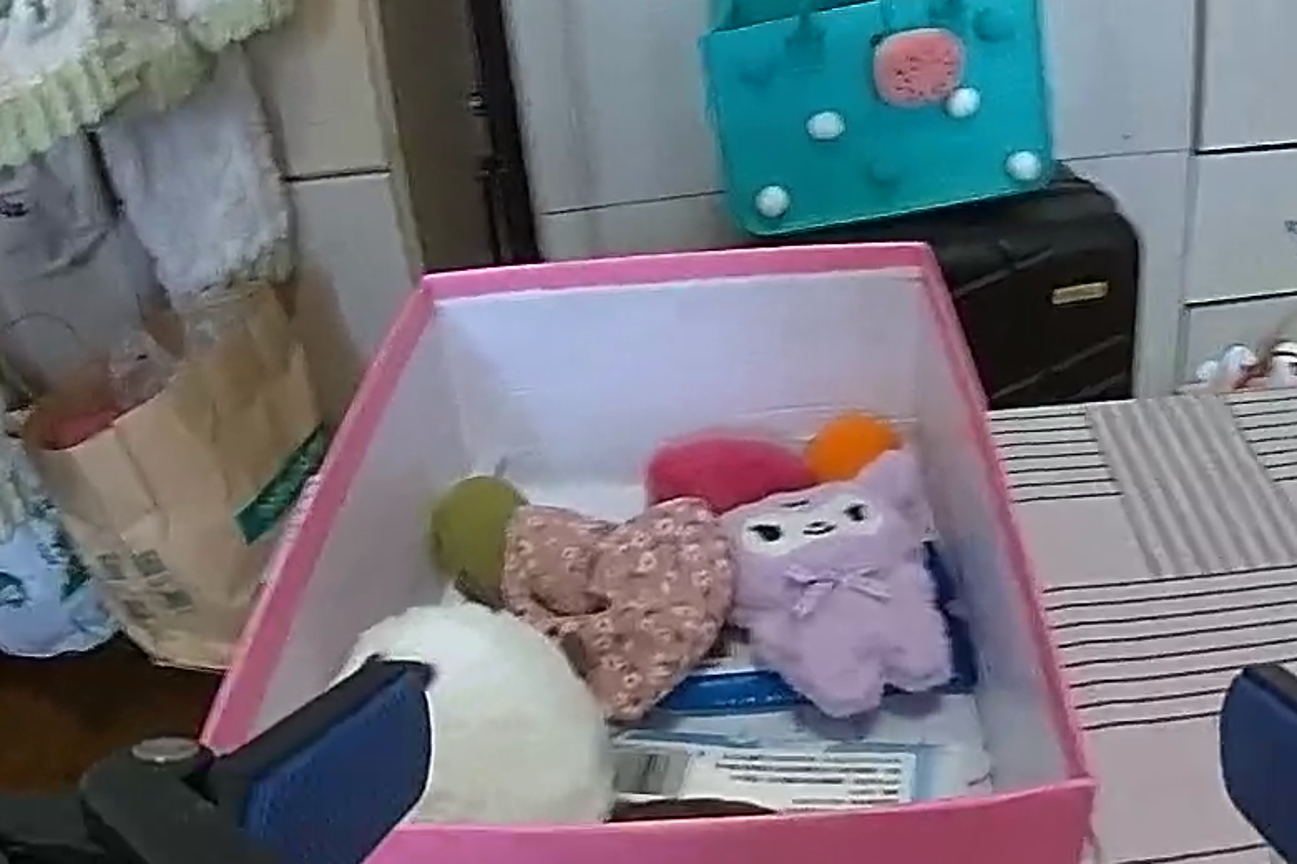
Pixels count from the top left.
### In the camera view, does sliding the purple plush near <837, 610> toward the green ball near <469, 527> mean moving it left or right?
left

### Sorting the purple plush near <837, 610> and the orange ball near <847, 446> by pixel row counted from the top, smallest first, which ends up first in the list: the purple plush near <837, 610> or the orange ball near <847, 446>?
the orange ball

### If I crop a thin strip at a time from the right side, which of the purple plush near <837, 610> or the green ball near <469, 527> stays in the picture longer?
the green ball

### If the orange ball near <847, 446> slid sideways at a constant speed, which way, right or left, would get it out of the photo later?
left

